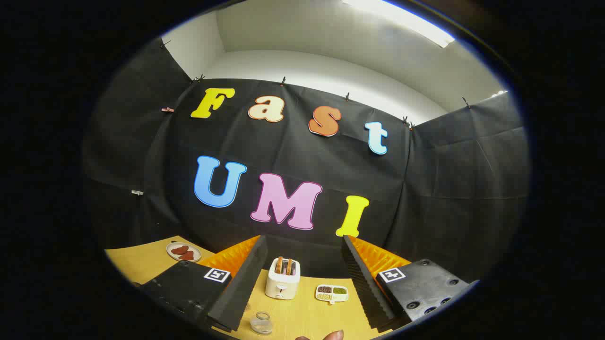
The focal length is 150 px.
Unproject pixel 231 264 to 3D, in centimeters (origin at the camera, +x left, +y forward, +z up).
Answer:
(5.5, 8.7, -7.4)

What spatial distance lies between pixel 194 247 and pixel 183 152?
0.693 metres

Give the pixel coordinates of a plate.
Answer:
(184,251)

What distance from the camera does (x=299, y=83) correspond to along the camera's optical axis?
111.2 cm

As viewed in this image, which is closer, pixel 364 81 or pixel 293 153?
pixel 293 153

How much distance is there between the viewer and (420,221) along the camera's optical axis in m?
0.733

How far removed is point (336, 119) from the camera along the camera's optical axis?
0.948 metres

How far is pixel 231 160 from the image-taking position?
0.811m

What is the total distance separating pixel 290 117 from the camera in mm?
903

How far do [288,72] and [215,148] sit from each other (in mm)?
1141

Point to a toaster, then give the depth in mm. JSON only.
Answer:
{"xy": [282, 279], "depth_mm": 440}

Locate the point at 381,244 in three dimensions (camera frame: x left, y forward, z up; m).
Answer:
(-0.479, 0.827, -0.505)

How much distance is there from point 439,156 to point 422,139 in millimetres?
230

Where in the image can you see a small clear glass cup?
(261, 323)

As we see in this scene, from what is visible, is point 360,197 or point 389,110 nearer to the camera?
point 360,197

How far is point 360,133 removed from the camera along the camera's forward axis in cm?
95.1

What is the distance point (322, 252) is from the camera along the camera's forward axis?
78.2 cm

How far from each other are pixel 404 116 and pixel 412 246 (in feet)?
4.089

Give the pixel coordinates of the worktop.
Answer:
[312, 316]

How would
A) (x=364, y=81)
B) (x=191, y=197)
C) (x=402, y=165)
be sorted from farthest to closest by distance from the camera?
(x=364, y=81) > (x=402, y=165) > (x=191, y=197)

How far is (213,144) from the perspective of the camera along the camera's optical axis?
0.810 m
